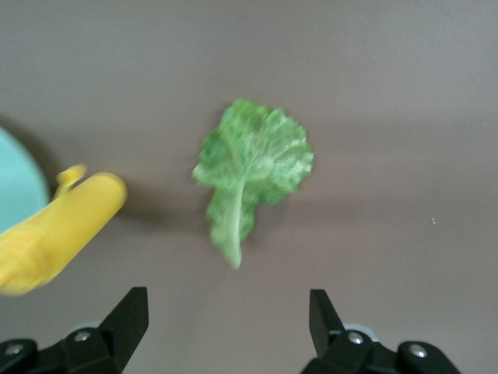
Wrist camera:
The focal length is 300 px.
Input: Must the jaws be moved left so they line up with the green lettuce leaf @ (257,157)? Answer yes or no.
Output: No.
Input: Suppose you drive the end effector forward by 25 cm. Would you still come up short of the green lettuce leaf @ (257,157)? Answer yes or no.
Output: No.
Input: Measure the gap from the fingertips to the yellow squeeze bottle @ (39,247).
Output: 14.3 cm from the fingertips.
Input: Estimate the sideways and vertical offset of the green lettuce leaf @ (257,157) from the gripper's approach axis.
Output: It's 1.9 cm right and 7.3 cm up.
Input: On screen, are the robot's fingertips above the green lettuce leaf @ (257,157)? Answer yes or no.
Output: No.
